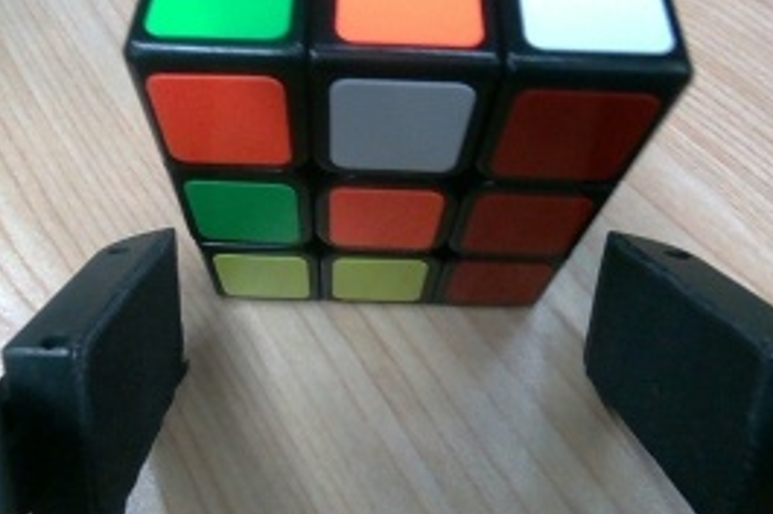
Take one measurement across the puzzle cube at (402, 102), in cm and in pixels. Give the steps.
Actual span ~ 4.9 cm
Edge pixels: (144, 102), (672, 102)
Apparent span = 672 - 144 = 528 px
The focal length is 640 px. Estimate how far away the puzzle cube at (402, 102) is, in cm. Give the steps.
Distance = focal length * actual span / apparent span = 640 * 4.9 / 528 = 5.9 cm
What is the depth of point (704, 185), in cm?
12.1
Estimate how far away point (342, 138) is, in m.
0.064
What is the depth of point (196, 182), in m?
0.072
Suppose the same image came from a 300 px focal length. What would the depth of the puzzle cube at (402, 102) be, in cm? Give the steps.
Distance = focal length * actual span / apparent span = 300 * 4.9 / 528 = 2.8 cm
